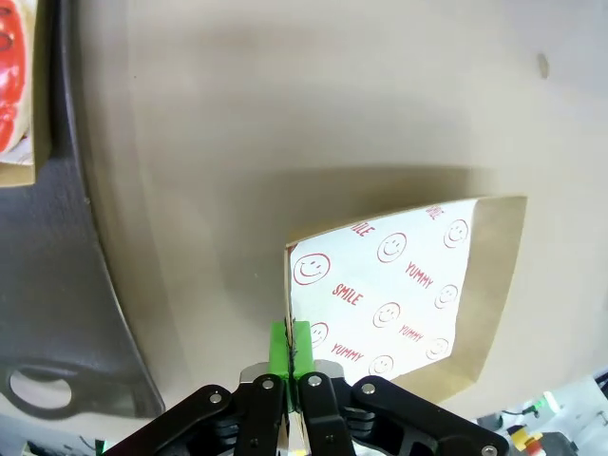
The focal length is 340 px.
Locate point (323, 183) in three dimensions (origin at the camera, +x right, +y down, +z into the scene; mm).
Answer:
(14, -27, 183)

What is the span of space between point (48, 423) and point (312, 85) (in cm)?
35.2

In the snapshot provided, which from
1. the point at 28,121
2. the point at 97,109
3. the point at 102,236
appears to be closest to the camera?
the point at 28,121

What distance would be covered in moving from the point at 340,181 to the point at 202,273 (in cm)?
9.7

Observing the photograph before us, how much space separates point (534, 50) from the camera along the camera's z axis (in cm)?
15.3

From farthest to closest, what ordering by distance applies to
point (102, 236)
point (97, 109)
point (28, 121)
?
point (102, 236) → point (97, 109) → point (28, 121)

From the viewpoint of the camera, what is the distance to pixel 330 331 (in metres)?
0.17

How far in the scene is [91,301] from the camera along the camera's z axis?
20.0 cm

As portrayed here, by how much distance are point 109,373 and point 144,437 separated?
20.5cm

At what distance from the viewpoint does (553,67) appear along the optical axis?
15.8 cm

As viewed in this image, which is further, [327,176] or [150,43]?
[327,176]

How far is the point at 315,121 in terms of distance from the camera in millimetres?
168

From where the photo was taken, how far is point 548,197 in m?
0.20

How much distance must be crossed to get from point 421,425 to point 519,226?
0.443 feet

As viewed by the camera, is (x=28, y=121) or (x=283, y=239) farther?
(x=283, y=239)

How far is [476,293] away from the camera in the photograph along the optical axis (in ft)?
0.62

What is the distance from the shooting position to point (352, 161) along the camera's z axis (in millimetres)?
179

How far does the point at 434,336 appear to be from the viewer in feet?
0.66

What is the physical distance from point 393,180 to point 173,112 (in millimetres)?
124

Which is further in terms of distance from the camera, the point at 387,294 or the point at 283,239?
the point at 283,239

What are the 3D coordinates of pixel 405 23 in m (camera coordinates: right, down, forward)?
(0.054, -0.107, 0.147)

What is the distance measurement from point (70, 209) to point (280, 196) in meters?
0.12

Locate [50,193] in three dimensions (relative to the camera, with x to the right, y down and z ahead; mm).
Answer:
(-144, -24, 164)
